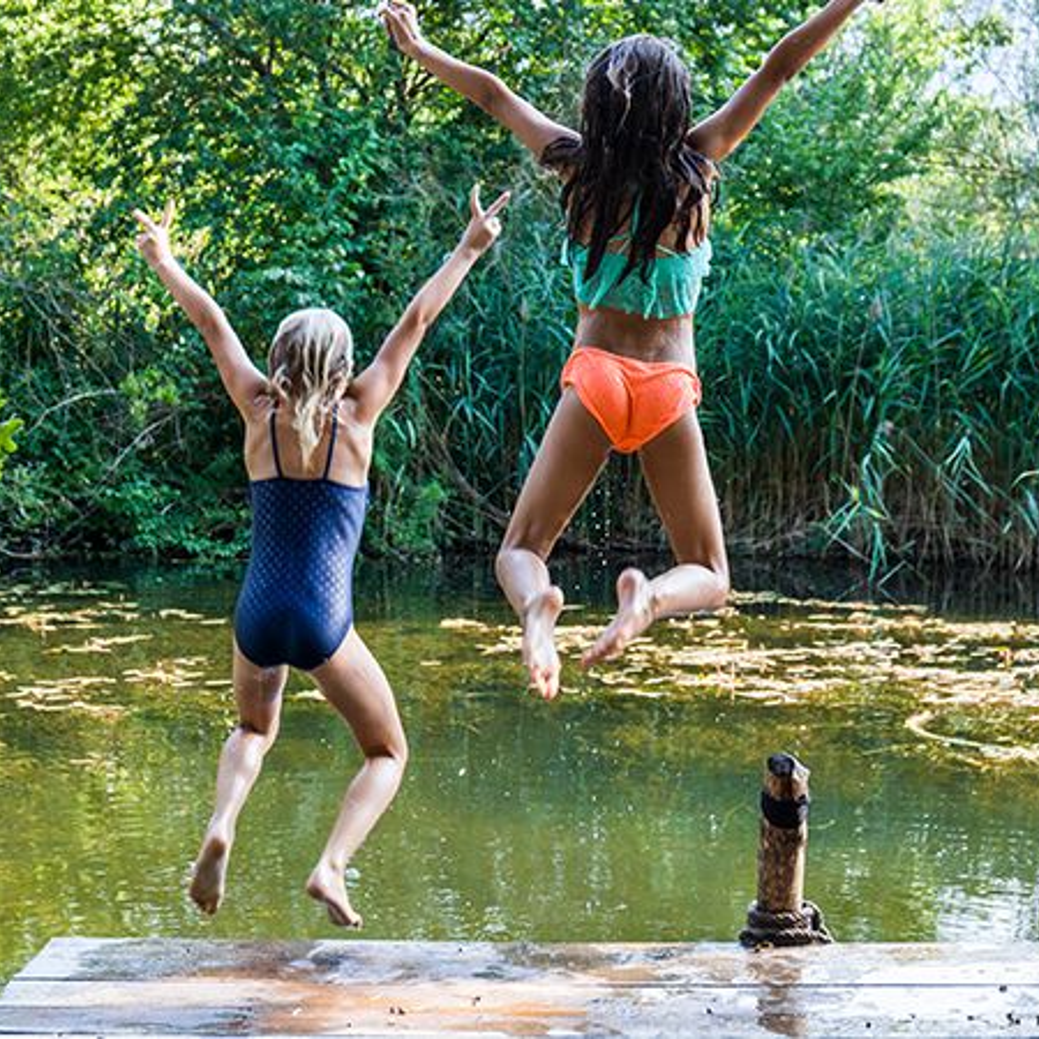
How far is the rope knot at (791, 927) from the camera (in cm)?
492.2
